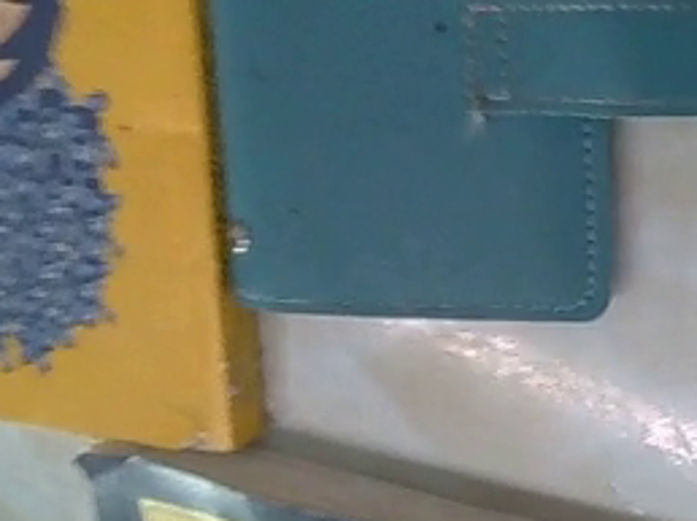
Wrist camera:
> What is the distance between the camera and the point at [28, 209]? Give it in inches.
Approximately 10.1 in.
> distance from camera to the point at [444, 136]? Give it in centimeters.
Roughly 20.2 cm.
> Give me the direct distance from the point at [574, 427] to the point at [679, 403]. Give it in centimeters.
They're about 2.3 cm apart.
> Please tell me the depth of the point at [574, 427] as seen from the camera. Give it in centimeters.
Close to 21.8 cm.
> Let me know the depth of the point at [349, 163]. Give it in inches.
Looks like 8.4 in.
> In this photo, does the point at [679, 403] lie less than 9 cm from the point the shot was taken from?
nope
